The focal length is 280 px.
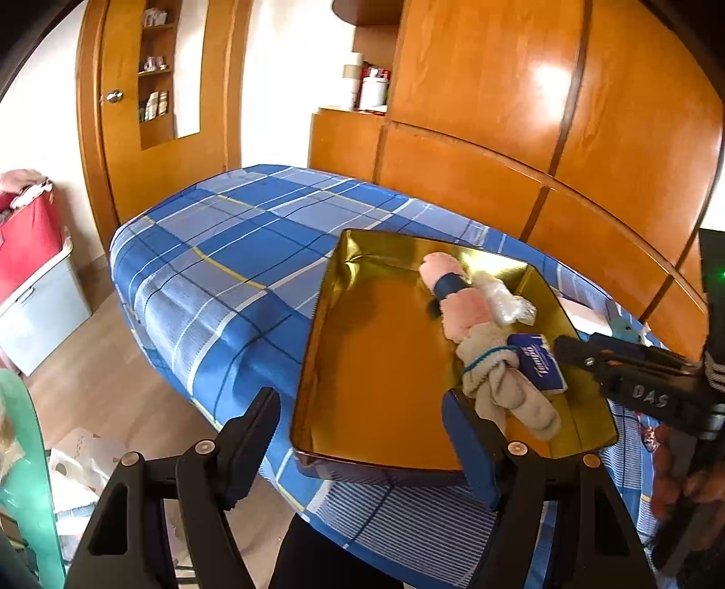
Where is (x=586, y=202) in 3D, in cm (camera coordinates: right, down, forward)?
(46.0, -23.2, 39.2)

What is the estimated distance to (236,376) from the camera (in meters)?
0.223

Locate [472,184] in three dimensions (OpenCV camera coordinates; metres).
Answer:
(0.244, -0.287, 0.523)

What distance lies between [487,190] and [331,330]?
0.477 metres

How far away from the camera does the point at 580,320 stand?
304 millimetres

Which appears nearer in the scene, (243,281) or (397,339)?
(397,339)

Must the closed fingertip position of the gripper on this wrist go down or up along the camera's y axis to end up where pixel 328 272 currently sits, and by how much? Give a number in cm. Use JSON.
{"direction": "up", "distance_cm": 7.8}

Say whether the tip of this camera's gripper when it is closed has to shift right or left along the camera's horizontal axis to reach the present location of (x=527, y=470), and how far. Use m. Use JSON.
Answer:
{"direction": "right", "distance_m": 0.048}

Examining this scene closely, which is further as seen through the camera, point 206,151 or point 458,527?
point 206,151

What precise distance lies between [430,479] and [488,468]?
0.105m

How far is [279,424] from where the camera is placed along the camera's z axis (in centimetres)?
20.4

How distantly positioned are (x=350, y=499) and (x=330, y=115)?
848 mm

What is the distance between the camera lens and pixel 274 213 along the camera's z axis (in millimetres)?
454

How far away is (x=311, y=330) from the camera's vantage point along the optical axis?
0.203m

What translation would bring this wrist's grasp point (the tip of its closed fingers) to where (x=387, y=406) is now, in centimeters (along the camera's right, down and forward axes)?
(2.3, 4.0, 9.4)

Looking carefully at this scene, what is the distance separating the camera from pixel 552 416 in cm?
18.1

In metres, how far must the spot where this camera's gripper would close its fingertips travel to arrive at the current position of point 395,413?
0.105

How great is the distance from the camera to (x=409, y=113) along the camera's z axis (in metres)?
0.495

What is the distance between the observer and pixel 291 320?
276 mm

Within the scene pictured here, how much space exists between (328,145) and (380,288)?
596 millimetres

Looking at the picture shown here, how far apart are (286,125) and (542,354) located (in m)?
1.571

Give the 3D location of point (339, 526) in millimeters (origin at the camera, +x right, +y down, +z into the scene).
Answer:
(-16, 158, 166)

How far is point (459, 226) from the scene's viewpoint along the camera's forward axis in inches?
19.65

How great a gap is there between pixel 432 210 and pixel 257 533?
854 millimetres

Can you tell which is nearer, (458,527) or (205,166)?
(458,527)

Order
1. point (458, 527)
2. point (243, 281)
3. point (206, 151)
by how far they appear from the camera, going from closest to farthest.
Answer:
point (458, 527) < point (243, 281) < point (206, 151)

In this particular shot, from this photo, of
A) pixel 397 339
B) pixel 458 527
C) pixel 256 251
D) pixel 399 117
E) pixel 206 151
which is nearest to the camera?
pixel 458 527
